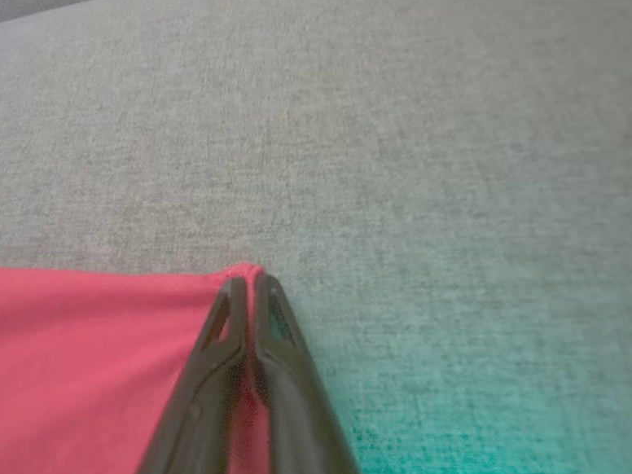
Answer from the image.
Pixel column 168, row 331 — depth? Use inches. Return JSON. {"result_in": 3.8}
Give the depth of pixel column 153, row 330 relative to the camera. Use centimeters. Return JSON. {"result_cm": 9.6}
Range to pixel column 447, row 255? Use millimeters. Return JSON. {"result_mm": 106}
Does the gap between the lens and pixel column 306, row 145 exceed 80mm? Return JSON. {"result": true}
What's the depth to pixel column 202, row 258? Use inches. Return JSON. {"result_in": 4.2}
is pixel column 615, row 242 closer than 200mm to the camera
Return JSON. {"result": true}
